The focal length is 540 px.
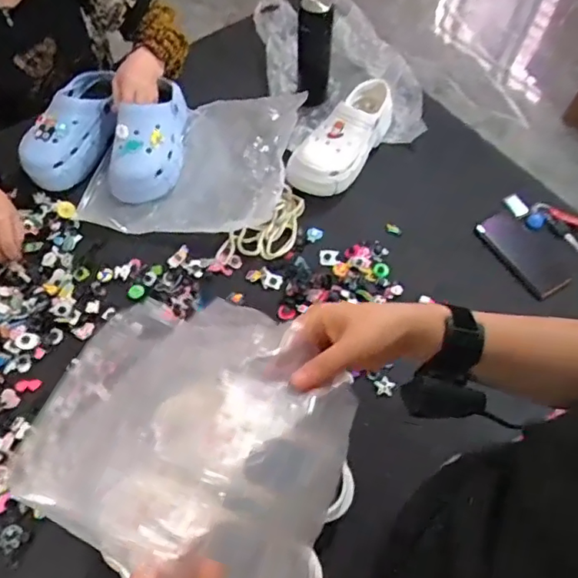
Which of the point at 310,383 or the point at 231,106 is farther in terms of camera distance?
the point at 231,106

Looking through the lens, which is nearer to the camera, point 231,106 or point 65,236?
point 65,236

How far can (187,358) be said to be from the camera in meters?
0.798

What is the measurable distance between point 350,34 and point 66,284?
0.773 metres

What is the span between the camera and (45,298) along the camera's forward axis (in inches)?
33.25

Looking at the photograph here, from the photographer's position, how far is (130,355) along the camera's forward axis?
80.4 centimetres

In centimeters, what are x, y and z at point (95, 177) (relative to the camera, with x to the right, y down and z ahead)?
(-34.1, -19.8, 95.1)

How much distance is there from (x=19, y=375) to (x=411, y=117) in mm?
811

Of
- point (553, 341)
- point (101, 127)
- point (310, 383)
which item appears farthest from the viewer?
point (101, 127)

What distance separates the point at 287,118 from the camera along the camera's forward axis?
95.7 centimetres

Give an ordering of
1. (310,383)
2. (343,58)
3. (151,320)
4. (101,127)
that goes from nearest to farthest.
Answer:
(310,383)
(151,320)
(101,127)
(343,58)

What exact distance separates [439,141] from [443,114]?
71 mm

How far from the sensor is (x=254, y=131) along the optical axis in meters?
0.957

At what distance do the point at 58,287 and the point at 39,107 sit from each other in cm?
46.9

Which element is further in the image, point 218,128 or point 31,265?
point 218,128

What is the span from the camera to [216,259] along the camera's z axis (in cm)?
88.5

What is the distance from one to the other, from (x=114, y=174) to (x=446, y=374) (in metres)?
0.671

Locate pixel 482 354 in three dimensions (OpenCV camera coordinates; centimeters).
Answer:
(16.6, 5.6, 46.2)

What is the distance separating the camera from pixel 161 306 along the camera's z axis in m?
0.847

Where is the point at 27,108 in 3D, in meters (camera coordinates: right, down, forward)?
(-0.538, -0.371, 1.107)

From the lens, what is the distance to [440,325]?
444 mm

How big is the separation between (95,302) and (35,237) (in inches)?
6.88

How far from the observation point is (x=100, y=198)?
0.918 m
